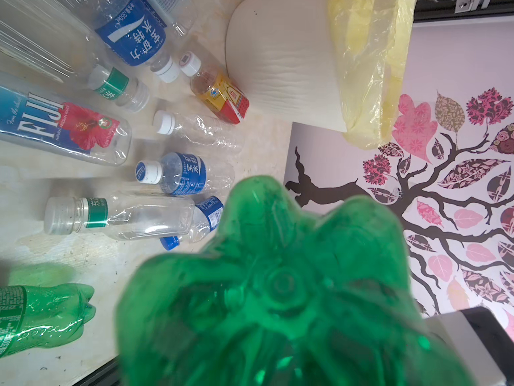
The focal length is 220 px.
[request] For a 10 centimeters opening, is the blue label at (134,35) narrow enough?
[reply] yes
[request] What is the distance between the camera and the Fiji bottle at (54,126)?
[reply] 21.2 centimeters
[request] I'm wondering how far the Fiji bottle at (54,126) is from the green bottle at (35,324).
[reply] 18.8 centimeters
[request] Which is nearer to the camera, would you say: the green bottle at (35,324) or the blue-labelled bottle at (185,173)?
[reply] the green bottle
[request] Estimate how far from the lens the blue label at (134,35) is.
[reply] 24.6 centimeters
